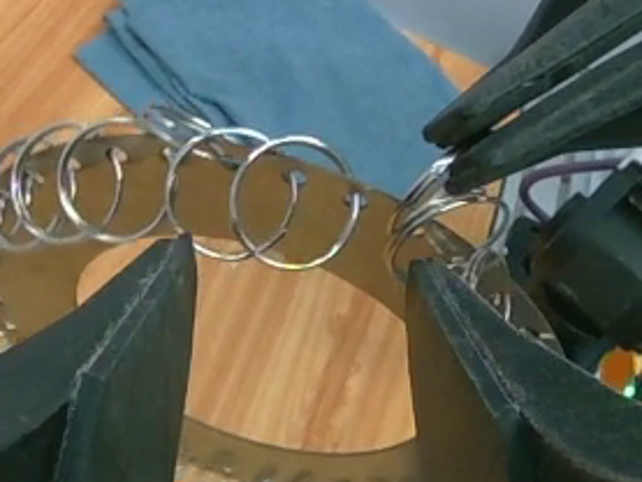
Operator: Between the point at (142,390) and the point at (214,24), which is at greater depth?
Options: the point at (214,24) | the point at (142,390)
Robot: the point at (214,24)
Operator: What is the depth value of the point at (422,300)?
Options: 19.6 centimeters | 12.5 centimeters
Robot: 12.5 centimeters
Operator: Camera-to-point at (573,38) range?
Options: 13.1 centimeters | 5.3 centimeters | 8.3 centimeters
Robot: 13.1 centimeters
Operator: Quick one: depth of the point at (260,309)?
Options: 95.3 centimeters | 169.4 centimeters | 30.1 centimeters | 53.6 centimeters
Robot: 53.6 centimeters
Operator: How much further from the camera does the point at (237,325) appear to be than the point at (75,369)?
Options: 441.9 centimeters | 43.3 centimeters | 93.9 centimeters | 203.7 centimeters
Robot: 43.3 centimeters
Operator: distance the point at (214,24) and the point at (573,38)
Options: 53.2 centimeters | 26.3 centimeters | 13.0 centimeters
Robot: 53.2 centimeters
